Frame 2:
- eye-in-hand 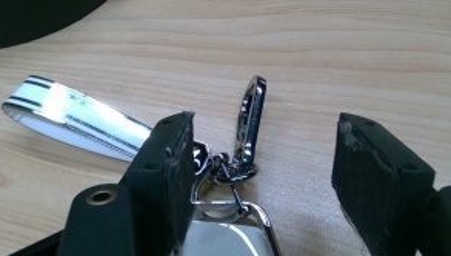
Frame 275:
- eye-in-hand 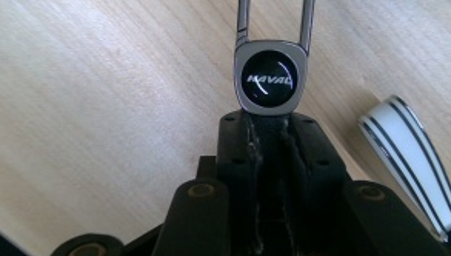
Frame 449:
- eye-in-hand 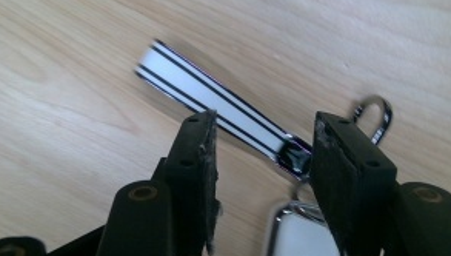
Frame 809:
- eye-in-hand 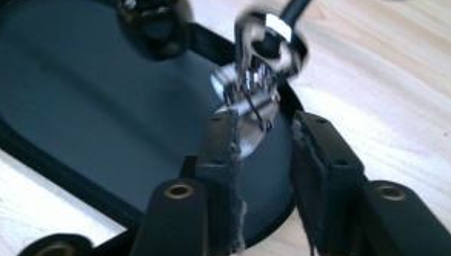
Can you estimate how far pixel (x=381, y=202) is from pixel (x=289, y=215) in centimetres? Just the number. 18.8
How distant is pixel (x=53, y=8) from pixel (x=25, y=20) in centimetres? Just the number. 2.5
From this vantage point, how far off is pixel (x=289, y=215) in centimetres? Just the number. 24.6
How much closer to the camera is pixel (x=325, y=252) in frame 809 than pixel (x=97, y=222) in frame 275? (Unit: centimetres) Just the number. 8.1
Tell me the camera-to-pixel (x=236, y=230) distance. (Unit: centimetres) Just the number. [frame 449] 16.1
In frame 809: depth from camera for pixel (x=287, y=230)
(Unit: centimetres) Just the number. 25.8
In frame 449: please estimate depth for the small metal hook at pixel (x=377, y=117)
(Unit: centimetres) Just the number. 15.6
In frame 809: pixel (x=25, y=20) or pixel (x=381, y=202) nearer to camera pixel (x=381, y=202)
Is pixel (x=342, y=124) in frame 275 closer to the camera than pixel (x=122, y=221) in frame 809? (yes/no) yes
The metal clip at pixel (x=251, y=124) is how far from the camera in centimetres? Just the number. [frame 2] 13.2
